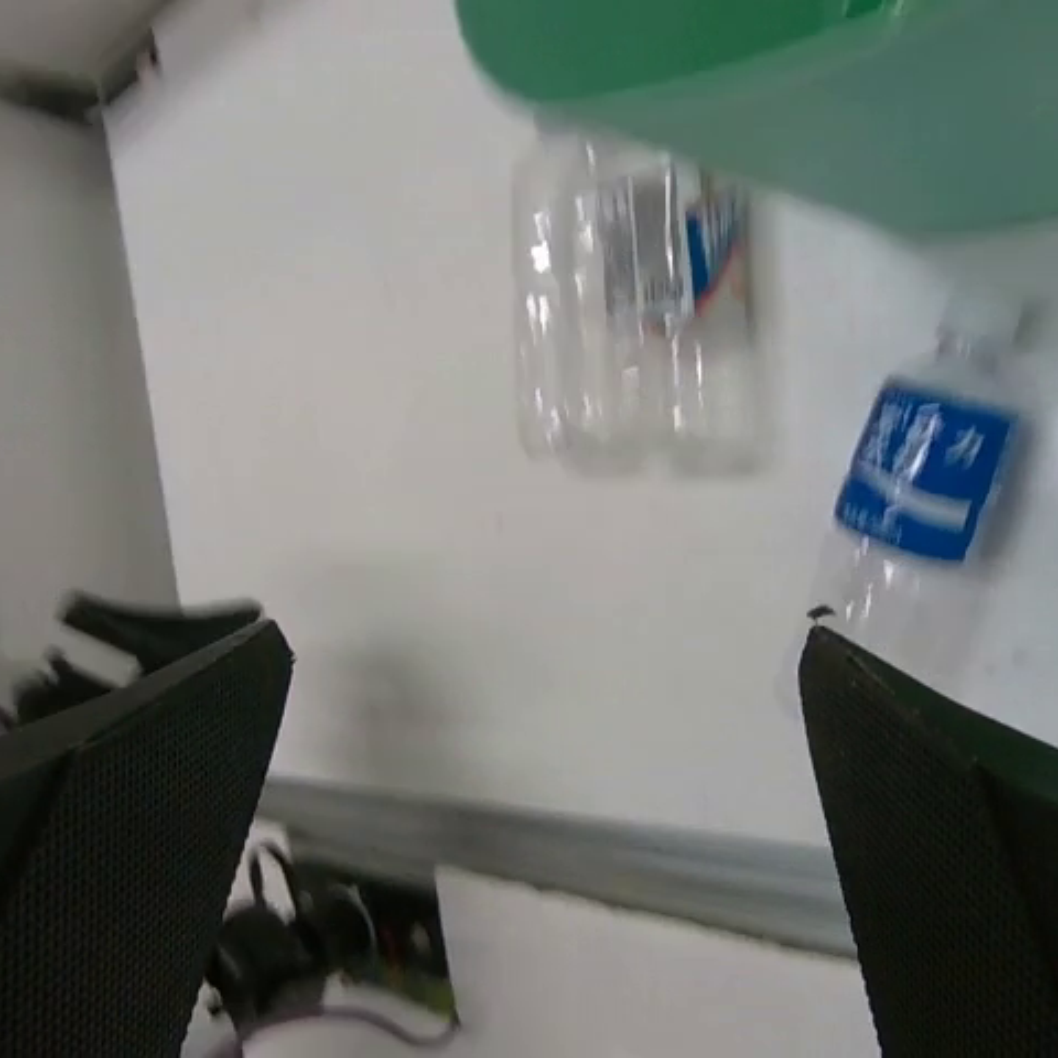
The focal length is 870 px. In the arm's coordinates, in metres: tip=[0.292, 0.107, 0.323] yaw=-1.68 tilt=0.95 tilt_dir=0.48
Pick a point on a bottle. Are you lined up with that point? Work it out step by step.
Bottle: at (893, 497)
Going straight down, the gripper lands at: (956, 510)
Offset right in the image ~ -0.024 m
Offset up in the image ~ 0.005 m
Image right, in the arm's axes = (cos(yaw), sin(yaw)) = (cos(-1.68), sin(-1.68)) = (-0.109, -0.994)
Image up, in the arm's axes = (-sin(yaw), cos(yaw)) = (0.994, -0.109)
Move = offset right * image right + offset up * image up = -0.024 * (-0.109, -0.994) + 0.005 * (0.994, -0.109) = (0.008, 0.023) m
Goal = tip + move = (0.292, 0.107) + (0.008, 0.023) = (0.300, 0.130) m
Length of the move = sqrt(0.008**2 + 0.023**2) = 0.024 m
Lined up (within 0.02 m)? 0.024 >= 0.02, so no
